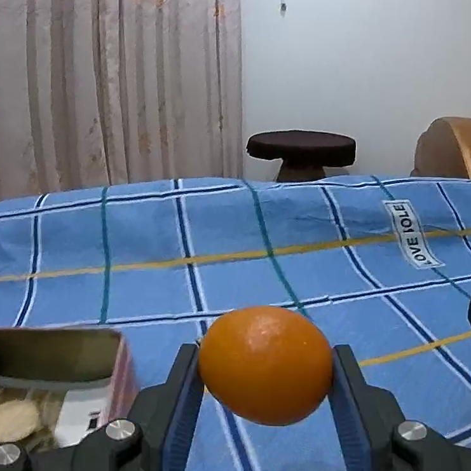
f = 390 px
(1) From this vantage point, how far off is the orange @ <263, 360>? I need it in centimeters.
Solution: 10.1 cm
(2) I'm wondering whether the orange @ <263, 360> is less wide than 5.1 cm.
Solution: yes
